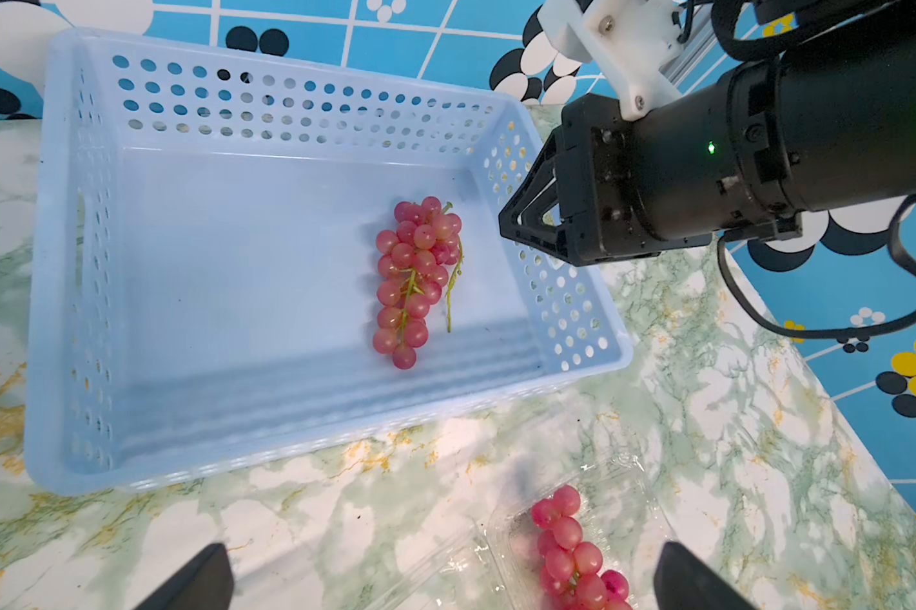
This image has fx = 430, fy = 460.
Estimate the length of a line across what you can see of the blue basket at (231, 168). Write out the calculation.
Physical span ~ 34.5 cm
Edges: (34, 259), (605, 288)
Span in the image = sqrt((605 - 34)**2 + (288 - 259)**2) = 572 px
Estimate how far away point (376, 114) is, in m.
0.370
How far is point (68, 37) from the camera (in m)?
0.258
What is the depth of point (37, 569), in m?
0.215
